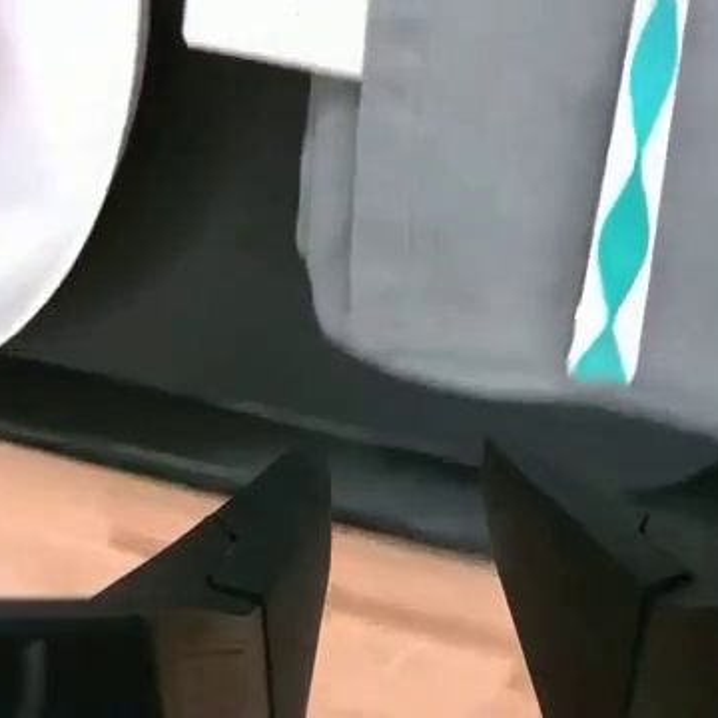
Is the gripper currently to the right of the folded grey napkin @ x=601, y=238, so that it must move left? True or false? false
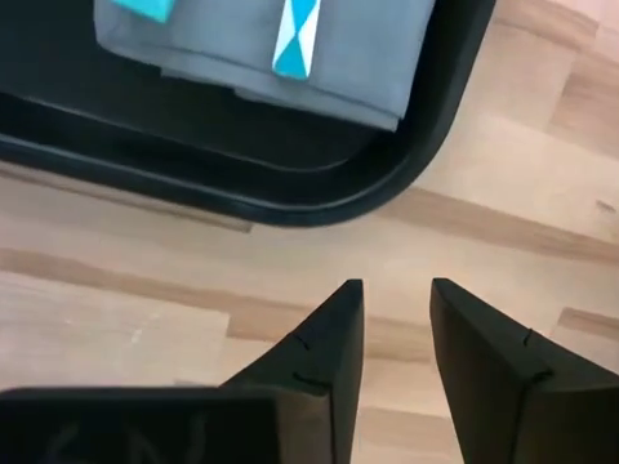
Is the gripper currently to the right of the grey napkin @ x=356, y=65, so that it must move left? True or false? true
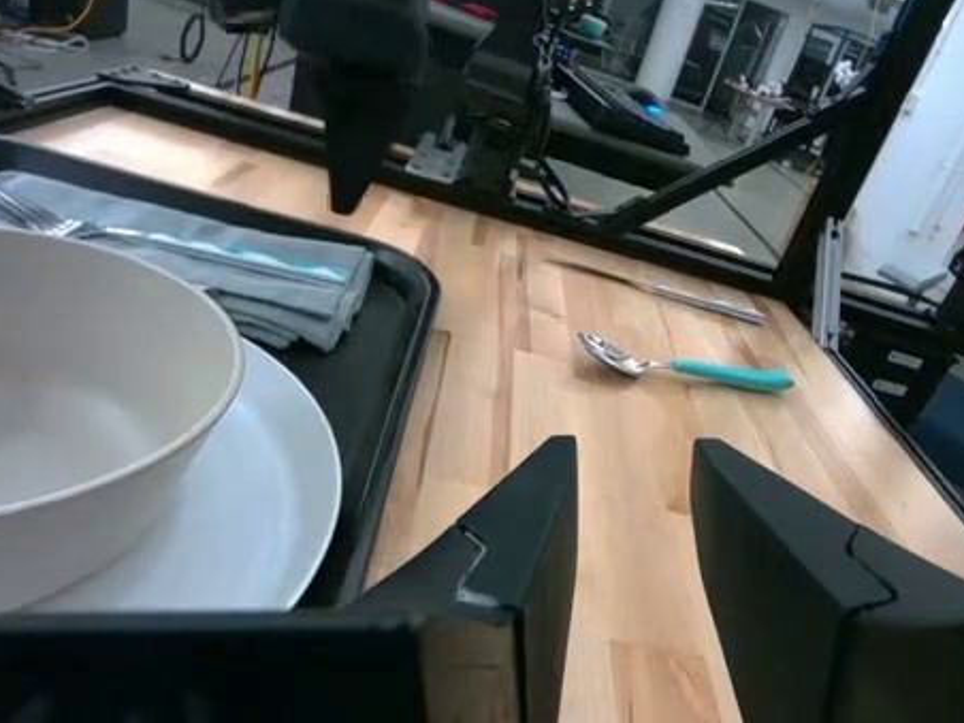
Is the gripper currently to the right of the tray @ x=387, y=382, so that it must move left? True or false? true
